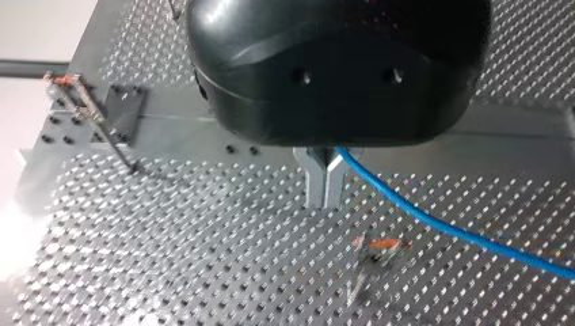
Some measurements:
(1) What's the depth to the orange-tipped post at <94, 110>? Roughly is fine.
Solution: around 41 cm
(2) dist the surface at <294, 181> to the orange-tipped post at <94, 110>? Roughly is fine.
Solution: around 23 cm
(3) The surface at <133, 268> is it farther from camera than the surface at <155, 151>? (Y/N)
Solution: N
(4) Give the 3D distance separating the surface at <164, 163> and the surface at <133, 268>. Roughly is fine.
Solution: around 13 cm
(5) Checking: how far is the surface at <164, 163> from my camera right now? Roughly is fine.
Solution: around 52 cm
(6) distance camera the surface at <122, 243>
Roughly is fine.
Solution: around 47 cm
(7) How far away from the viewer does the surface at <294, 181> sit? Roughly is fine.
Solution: around 51 cm
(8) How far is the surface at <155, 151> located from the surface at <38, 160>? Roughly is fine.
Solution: around 15 cm
